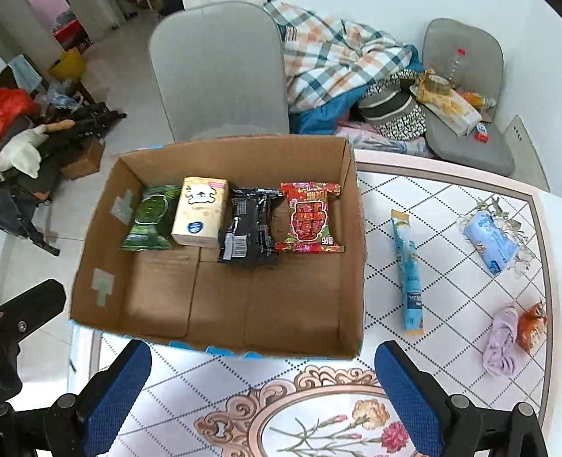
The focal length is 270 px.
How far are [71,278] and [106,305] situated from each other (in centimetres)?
125.0

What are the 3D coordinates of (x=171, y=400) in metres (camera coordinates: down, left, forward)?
(0.233, 0.150, 0.299)

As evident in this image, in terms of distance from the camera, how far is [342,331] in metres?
0.291

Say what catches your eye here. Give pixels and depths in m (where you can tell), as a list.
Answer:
- cream tissue pack [200,216]: 0.350 m
- cardboard box [352,247]
- red pack [310,216]: 0.352 m
- small orange packet [531,327]
- green wipes pack [149,218]: 0.350 m
- long blue tube-shaped packet [409,274]: 0.325 m

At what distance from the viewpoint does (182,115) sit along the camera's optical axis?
78.2 centimetres

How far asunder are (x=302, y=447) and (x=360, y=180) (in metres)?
0.393

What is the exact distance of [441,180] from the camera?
40.6 centimetres

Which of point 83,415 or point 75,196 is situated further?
point 75,196

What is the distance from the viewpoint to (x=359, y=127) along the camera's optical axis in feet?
3.041

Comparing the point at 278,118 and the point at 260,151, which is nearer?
the point at 260,151

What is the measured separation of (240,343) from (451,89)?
3.556 ft

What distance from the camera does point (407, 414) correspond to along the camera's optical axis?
2.79 inches

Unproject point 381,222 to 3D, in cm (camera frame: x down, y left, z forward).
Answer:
(-1.1, -14.7, 38.2)

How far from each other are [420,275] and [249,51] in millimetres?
662

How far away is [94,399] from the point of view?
0.188ft

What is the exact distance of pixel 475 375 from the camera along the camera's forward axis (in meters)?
0.278

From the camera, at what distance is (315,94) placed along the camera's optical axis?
78.1 centimetres

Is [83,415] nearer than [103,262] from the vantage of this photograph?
Yes
